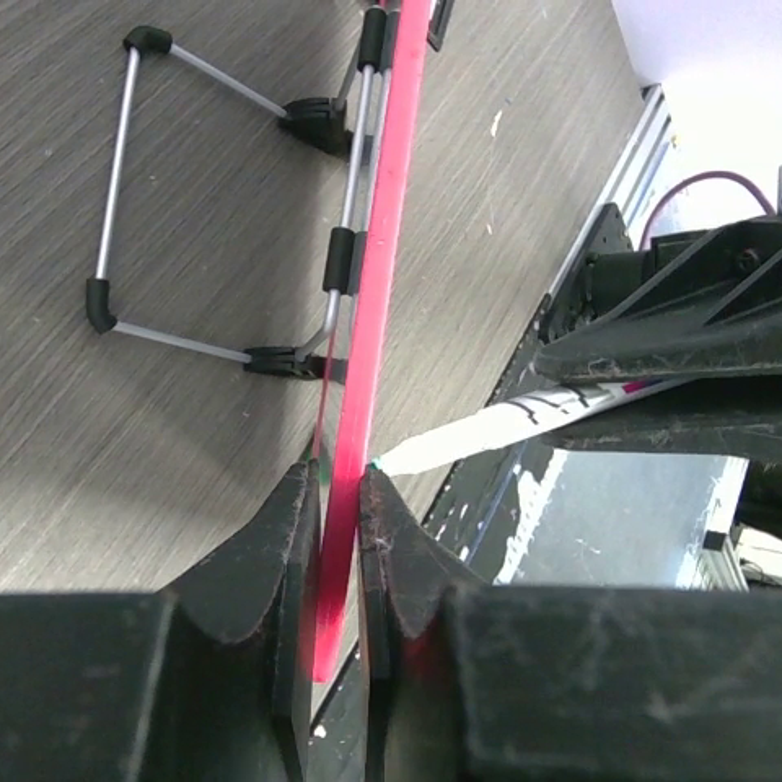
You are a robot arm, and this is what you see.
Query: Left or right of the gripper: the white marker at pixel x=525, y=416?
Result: right
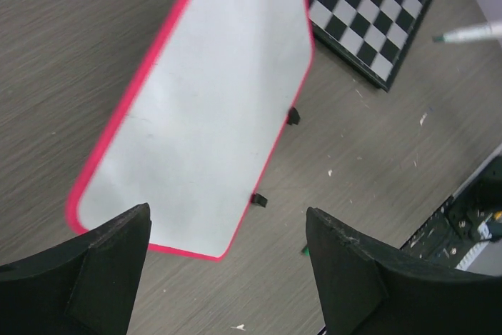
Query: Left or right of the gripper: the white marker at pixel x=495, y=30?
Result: right
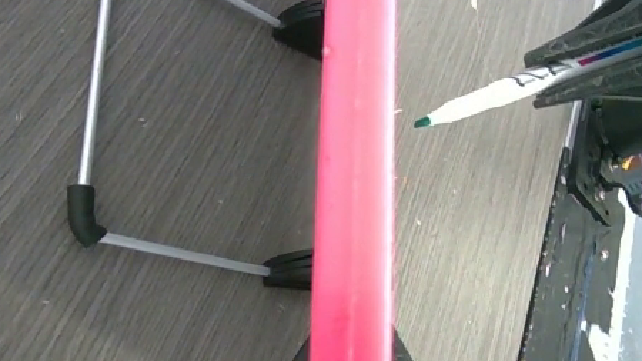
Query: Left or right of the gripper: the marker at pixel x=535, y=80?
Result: right
